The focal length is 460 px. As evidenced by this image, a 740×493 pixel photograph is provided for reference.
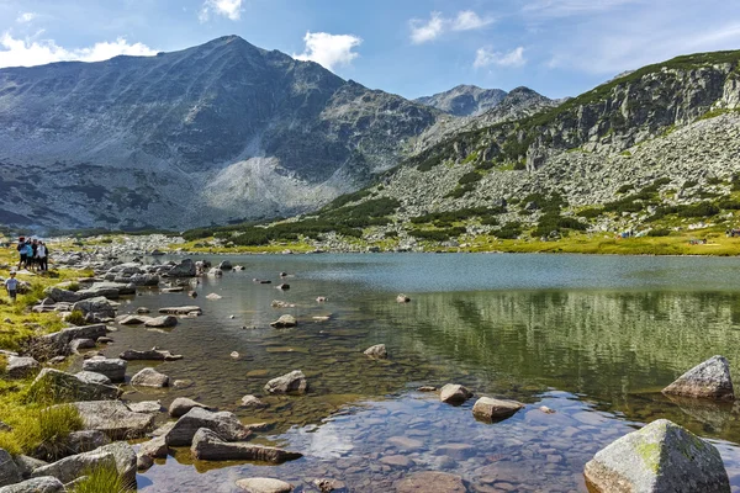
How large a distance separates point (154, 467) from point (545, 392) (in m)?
13.9

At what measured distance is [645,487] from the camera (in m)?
9.31

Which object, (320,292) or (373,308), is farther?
(320,292)

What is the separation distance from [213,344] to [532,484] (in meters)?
21.0

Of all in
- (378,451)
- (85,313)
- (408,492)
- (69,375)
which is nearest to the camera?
(408,492)

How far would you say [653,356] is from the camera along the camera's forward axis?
23.4m

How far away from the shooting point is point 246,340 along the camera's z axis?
2841cm

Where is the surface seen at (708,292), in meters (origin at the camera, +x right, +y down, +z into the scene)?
(34.53, 4.72, 47.06)

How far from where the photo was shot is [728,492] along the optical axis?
9836 mm

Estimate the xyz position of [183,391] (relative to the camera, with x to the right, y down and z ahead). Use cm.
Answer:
(-747, 579, 1845)

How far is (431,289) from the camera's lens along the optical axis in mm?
55844

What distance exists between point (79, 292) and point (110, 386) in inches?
1135

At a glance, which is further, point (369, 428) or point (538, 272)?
point (538, 272)

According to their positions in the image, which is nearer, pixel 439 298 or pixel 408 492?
pixel 408 492

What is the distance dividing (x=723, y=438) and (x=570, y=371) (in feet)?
25.4

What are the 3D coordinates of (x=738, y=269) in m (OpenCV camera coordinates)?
(55.45, 3.44, 69.50)

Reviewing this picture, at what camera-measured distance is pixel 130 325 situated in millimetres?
33500

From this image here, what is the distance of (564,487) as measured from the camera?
10688 millimetres

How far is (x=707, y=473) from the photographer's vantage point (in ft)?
32.0

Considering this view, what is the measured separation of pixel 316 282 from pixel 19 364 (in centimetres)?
4907

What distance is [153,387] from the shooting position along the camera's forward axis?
18.9 metres

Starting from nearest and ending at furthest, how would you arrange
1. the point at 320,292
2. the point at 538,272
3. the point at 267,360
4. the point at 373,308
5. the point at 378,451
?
the point at 378,451, the point at 267,360, the point at 373,308, the point at 320,292, the point at 538,272

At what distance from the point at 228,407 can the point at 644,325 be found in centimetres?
2807
